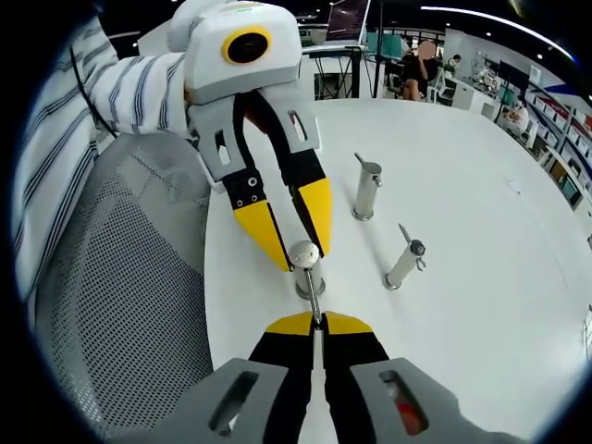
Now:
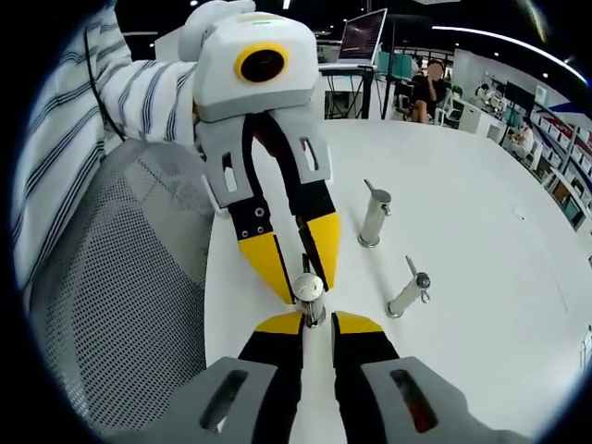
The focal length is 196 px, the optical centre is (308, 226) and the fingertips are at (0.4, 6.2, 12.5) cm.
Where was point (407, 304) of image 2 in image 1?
[404, 274]
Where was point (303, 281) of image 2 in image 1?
[299, 248]
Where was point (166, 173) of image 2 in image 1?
[160, 166]
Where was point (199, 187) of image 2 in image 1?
[194, 177]
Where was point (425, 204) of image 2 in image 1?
[417, 178]
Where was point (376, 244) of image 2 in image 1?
[370, 217]
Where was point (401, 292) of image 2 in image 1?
[397, 262]
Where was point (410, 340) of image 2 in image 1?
[409, 312]
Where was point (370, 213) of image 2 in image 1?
[362, 185]
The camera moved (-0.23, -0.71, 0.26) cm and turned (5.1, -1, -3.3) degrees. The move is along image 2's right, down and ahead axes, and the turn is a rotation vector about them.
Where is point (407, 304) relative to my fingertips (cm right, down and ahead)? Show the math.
Match in image 1: (404, 274)
Lens distortion: too large to triangulate
Depth by eye ≈ 13.3 cm
Right of the camera ≈ 7.9 cm
Down from the camera ≈ 6.2 cm
Offset = (right, down, depth) - fingertips = (7.9, 6.2, 13.3) - (0.4, 6.2, 12.5) = (7.5, 0.0, 0.8) cm
Between the fingers? no
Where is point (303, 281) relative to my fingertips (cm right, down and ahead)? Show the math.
Match in image 1: (299, 248)
Lens distortion: too large to triangulate
Depth by eye ≈ 11.5 cm
Right of the camera = (x - centre x) · depth / focal length = (303 - 308) · 11.5 / 196 = -0.3 cm
Down from the camera = (y - centre y) · depth / focal length = (281 - 226) · 11.5 / 196 = 3.2 cm
Offset = (right, down, depth) - fingertips = (-0.3, 3.2, 11.5) - (0.4, 6.2, 12.5) = (-0.7, -3.0, -1.0) cm
Between the fingers? no
